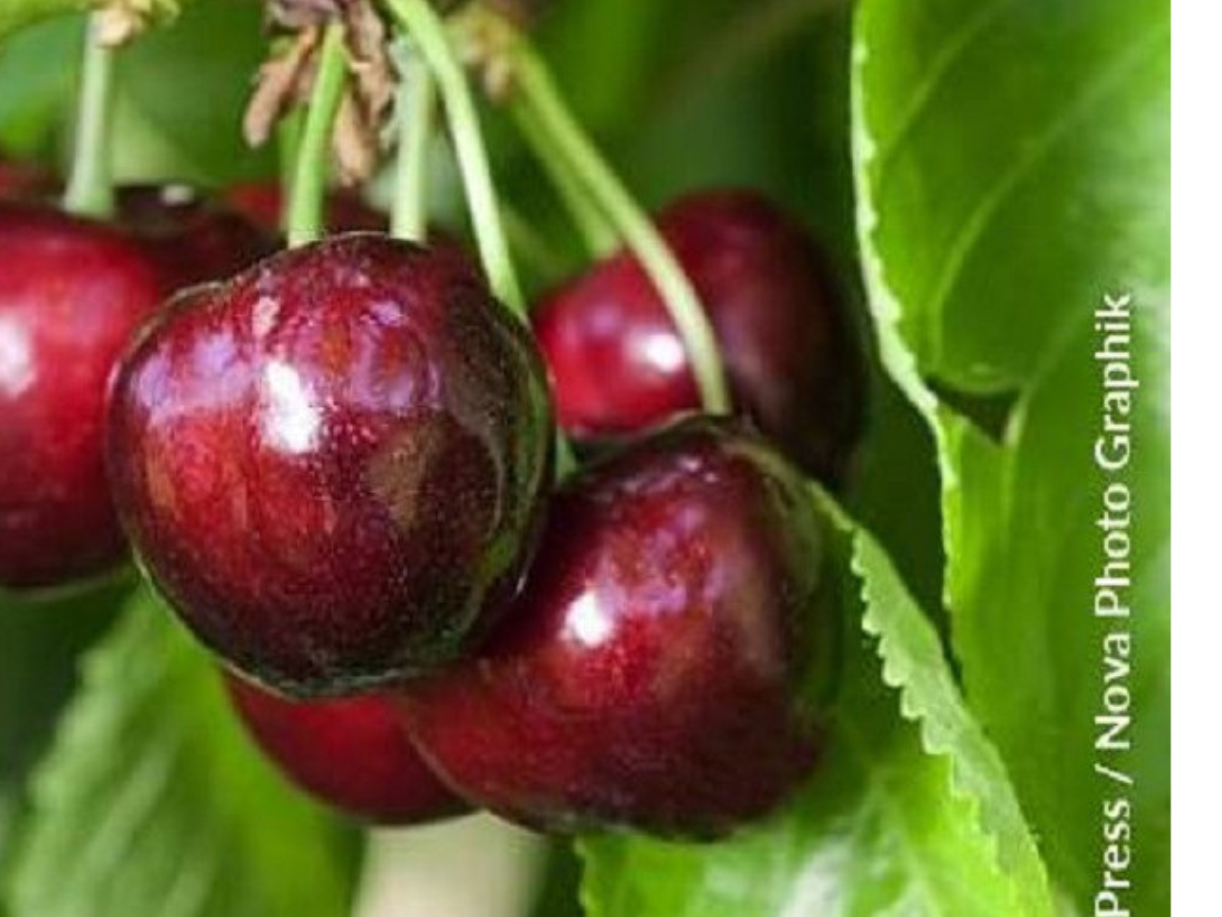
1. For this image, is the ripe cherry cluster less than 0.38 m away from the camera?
yes
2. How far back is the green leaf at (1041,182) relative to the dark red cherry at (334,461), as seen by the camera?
0.046 m
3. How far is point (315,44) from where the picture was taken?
0.317 m
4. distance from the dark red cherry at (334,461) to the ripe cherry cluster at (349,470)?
0.001 m
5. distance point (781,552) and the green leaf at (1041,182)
0.041 m
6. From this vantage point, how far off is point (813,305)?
0.341 m
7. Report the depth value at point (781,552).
0.312 m
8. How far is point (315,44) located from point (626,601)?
0.036 m
